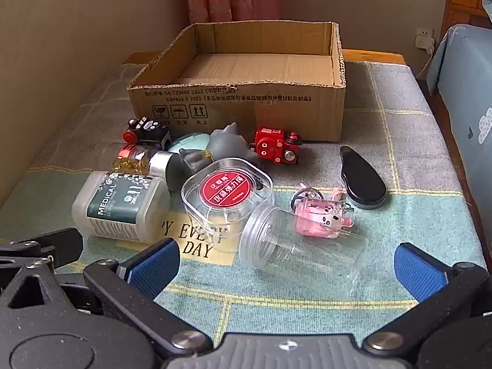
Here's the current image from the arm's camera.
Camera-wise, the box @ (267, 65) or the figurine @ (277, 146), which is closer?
It's the figurine.
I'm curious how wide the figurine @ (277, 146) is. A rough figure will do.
Best guess: 46 mm.
